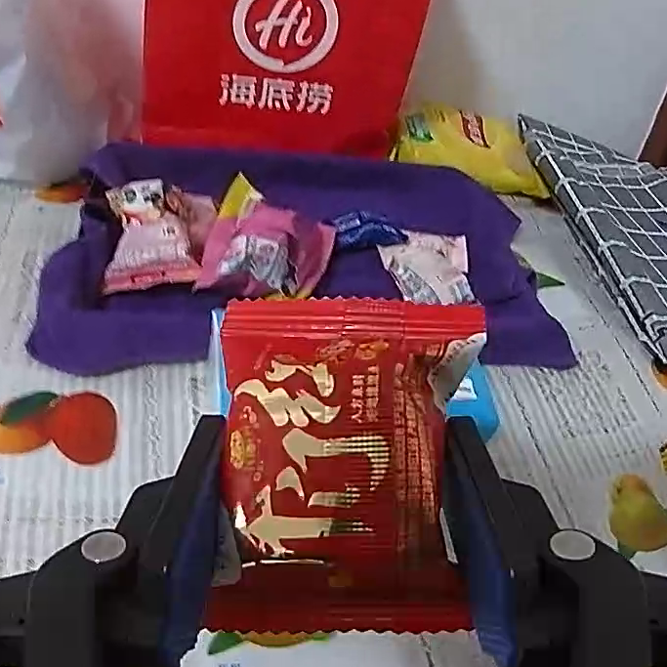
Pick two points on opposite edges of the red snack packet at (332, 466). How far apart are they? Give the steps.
Real size ≈ 3.7 cm
Opposite edges: (224, 460), (440, 472)
Apparent size = sqrt((440 - 224)^2 + (472 - 460)^2) = 216 px
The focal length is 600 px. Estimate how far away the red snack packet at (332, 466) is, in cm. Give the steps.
Distance from the camera = focal length * real size / apparent size = 600 * 3.7 / 216 = 10.3 cm
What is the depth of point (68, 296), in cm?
35.0
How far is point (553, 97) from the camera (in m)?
0.698
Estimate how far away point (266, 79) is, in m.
0.482
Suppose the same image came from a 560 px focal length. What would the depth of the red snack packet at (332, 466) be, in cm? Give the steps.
Distance from the camera = focal length * real size / apparent size = 560 * 3.7 / 216 = 9.6 cm
